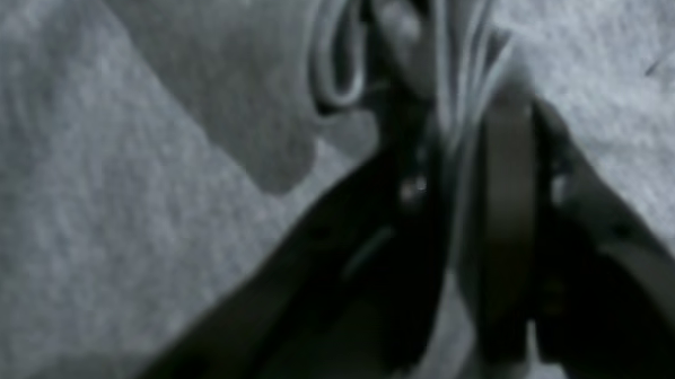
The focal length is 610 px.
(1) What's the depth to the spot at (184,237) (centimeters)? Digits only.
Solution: 14.1
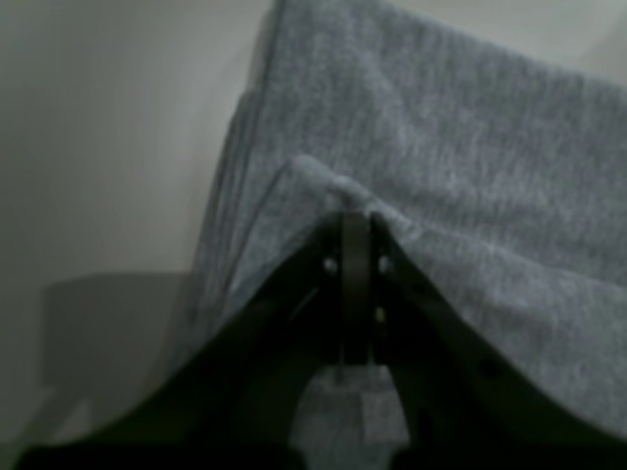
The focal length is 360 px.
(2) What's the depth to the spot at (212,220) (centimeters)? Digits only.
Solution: 12.2
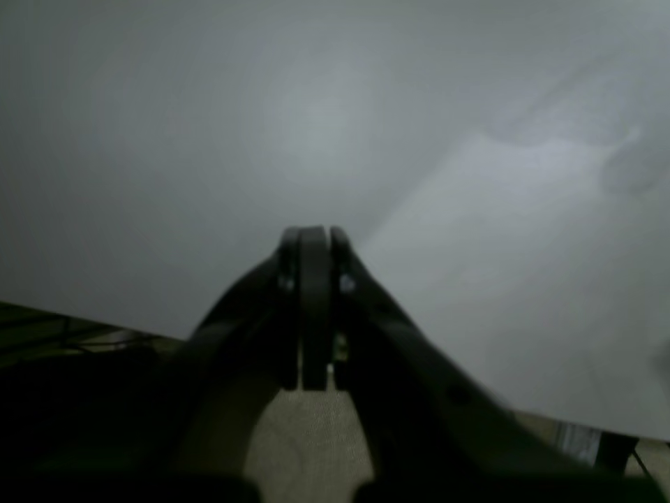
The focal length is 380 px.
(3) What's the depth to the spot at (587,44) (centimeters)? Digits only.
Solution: 15.8
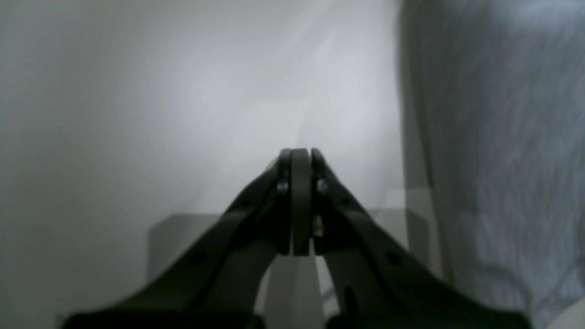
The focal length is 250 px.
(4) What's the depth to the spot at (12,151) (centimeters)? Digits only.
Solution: 12.2
